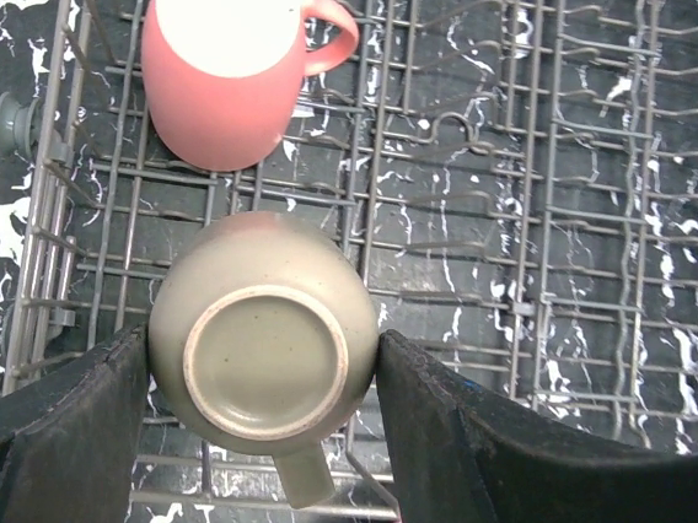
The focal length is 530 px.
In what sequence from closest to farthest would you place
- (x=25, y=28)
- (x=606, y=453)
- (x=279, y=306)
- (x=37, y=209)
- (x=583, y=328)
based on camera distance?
(x=606, y=453), (x=279, y=306), (x=37, y=209), (x=25, y=28), (x=583, y=328)

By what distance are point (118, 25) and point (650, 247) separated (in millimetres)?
378

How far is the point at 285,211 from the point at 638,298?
0.807 feet

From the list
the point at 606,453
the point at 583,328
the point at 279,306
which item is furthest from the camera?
the point at 583,328

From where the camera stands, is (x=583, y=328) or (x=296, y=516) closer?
(x=296, y=516)

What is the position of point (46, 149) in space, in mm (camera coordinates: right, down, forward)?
(-125, -47, 204)

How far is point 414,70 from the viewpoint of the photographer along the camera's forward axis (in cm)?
35.2

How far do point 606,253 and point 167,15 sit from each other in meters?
0.317

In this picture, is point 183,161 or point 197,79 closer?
point 197,79

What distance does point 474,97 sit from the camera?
1.199ft

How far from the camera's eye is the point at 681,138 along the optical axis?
0.409 metres

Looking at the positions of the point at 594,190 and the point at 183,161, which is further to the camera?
the point at 594,190

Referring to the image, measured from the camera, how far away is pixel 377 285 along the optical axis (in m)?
0.337

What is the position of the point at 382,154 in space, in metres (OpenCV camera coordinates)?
(0.020, -0.067, 0.341)

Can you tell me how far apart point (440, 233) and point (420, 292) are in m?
0.041

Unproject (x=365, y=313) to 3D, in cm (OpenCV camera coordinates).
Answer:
(0.4, 1.3, 13.6)

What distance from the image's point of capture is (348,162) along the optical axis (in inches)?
13.30

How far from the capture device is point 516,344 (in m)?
0.357

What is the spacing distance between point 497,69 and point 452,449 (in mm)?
335

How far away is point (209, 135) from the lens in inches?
9.84

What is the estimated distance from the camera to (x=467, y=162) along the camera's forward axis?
1.188ft

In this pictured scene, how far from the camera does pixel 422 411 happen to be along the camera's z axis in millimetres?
106

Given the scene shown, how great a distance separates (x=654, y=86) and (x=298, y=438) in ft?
1.276
